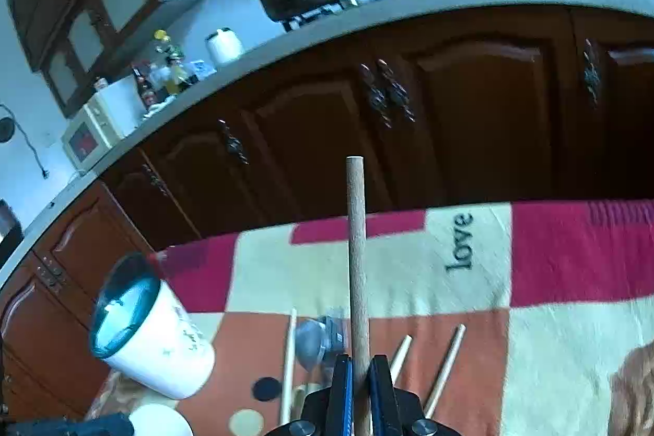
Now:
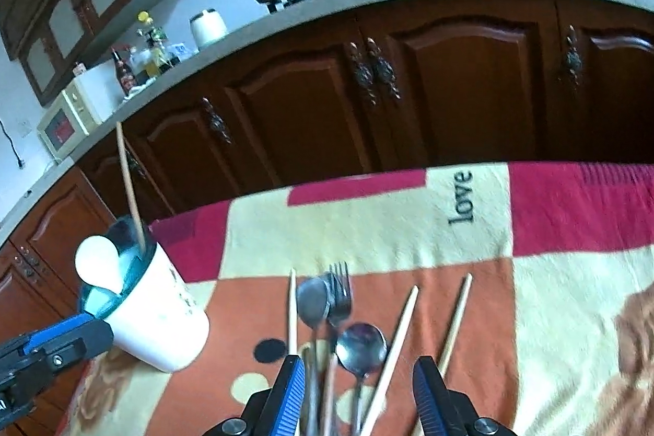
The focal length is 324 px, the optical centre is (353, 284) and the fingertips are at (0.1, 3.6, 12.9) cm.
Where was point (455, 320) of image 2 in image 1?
[443, 372]
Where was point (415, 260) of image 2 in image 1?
[410, 307]
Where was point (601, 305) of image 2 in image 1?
[598, 362]
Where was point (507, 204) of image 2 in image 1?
[508, 250]
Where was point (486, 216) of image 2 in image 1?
[484, 263]
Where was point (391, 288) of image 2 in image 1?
[385, 335]
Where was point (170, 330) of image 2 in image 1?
[176, 360]
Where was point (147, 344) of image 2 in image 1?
[156, 372]
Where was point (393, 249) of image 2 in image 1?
[389, 295]
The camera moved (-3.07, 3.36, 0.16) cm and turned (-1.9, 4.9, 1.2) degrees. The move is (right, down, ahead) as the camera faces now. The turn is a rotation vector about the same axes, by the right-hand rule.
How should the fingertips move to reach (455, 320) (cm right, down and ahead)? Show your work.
Same point in image 1: (443, 372)
Lens distortion: small
With the camera's turn undone = (443, 372) rotated by (1.9, -4.9, -1.2) degrees = (415, 357)
Parallax in x = 415 - 455 = -40 px
Pixels from centre = 415 - 353 = 62 px
Depth = (focal length * move right - pixels from centre * move ahead) / parallax = (324 * (-3.07) - 62 * 0.16) / (-40) = (-994.68 - 9.92) / (-40) = -1004.6 / (-40) = 25.1 cm
Right of the camera: about 8.2 cm
Down from the camera: about 2.9 cm
Offset = (right, down, depth) - fingertips = (8.2, 2.9, 25.1) - (0.1, 3.6, 12.9) = (8.1, -0.7, 12.2) cm
If I closed now, would that point be between the fingertips? no
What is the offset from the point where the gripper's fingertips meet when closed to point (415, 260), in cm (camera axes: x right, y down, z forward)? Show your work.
Same point in image 1: (410, 307)
Lens distortion: small
With the camera's turn undone = (410, 307) rotated by (1.9, -4.9, -1.2) degrees = (382, 295)
Parallax in y = 295 - 260 = 35 px
Pixels from centre = 295 - 284 = 11 px
Depth = (focal length * move down - pixels from centre * move ahead) / parallax = (324 * 3.36 - 11 * 0.16) / 35 = (1088.64 - 1.76) / 35 = 1086.88 / 35 = 31.1 cm
Right of the camera = (x - centre x) * depth / focal length = (415 - 353) * 31.1 / 324 = 6.0 cm
Down from the camera = (y - centre y) * depth / focal length = (260 - 284) * 31.1 / 324 = -2.3 cm
Offset = (right, down, depth) - fingertips = (6.0, -2.3, 31.1) - (0.1, 3.6, 12.9) = (5.9, -5.9, 18.2) cm
If I closed now, would that point be between the fingertips? no
